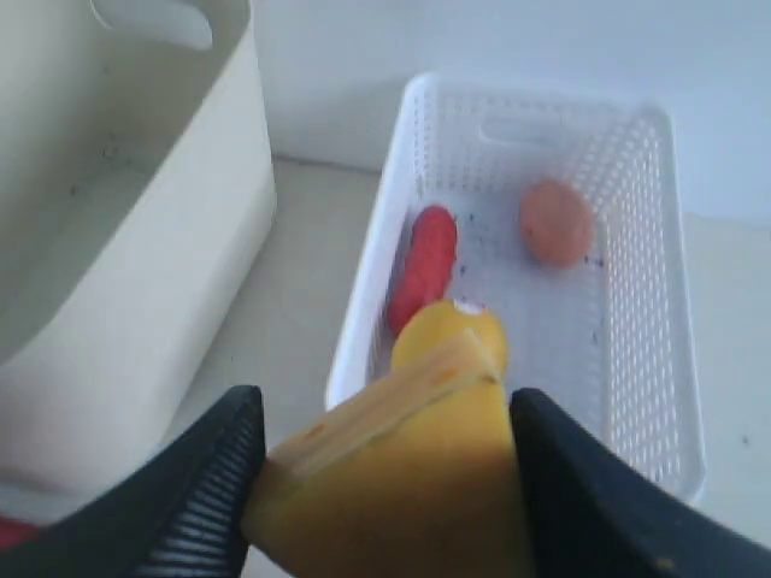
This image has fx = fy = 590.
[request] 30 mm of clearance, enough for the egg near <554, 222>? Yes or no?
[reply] No.
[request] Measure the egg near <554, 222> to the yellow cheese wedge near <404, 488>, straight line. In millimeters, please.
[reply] About 291 mm.
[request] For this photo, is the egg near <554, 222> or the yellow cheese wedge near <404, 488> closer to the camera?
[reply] The yellow cheese wedge.
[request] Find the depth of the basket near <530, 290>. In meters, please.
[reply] About 0.364 m.
